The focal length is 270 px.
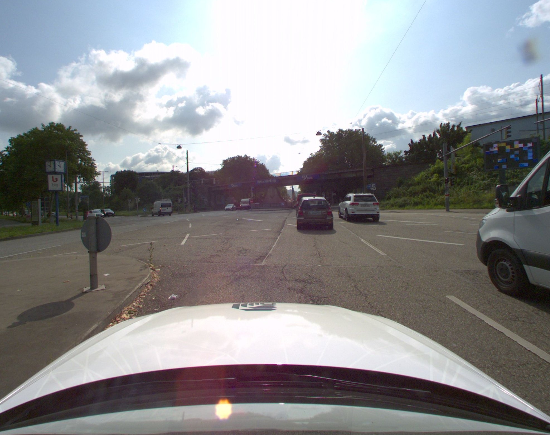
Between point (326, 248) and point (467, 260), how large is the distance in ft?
14.0

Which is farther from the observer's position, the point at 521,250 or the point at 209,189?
the point at 209,189

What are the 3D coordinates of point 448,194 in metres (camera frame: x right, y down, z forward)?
(18.92, -2.61, 31.85)

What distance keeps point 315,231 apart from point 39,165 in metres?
47.4

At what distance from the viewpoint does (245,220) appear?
2001cm

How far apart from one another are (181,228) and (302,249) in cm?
973

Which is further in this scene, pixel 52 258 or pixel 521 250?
pixel 52 258

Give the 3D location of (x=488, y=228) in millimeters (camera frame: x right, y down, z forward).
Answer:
(3421, 152, 4752)

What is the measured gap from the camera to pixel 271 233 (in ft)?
42.0

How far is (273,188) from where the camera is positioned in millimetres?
59601

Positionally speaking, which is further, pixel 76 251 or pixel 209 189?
pixel 209 189

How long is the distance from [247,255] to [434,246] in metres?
6.05

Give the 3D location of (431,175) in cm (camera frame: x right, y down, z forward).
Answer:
(2007, -545, 3696)

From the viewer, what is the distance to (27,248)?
11.0 m

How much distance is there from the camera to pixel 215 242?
1056cm

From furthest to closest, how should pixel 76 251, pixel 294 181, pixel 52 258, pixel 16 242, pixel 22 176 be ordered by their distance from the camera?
pixel 294 181 > pixel 22 176 > pixel 16 242 > pixel 76 251 > pixel 52 258

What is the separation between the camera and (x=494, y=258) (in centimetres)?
456

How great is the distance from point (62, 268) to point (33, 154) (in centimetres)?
4649

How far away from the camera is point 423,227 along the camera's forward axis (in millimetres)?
14664

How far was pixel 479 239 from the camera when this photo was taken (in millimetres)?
4947

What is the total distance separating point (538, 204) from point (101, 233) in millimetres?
18442

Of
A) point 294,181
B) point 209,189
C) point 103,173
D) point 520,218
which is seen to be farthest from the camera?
point 209,189

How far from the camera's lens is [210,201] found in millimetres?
73663
